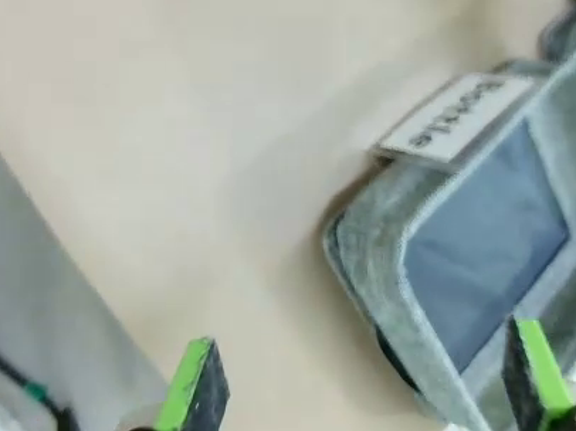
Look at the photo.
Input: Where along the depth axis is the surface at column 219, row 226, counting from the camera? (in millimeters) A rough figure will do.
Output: Approx. 335 mm.
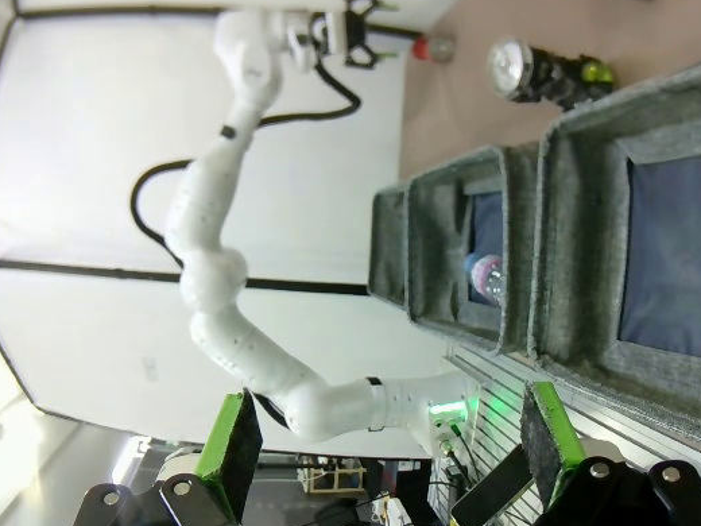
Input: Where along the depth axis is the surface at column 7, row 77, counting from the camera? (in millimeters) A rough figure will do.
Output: Approx. 1358 mm.
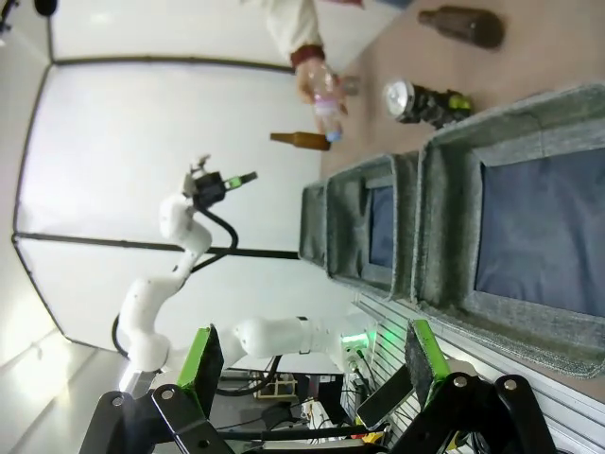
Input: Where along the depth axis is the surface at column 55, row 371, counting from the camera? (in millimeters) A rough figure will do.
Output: Approx. 1824 mm.
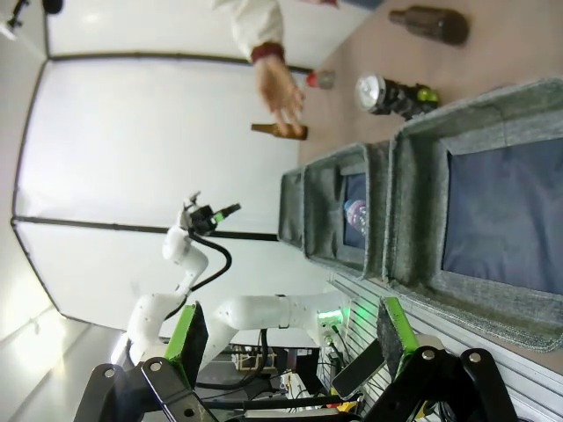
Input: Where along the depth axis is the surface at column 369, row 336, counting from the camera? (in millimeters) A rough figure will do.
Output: Approx. 815 mm.
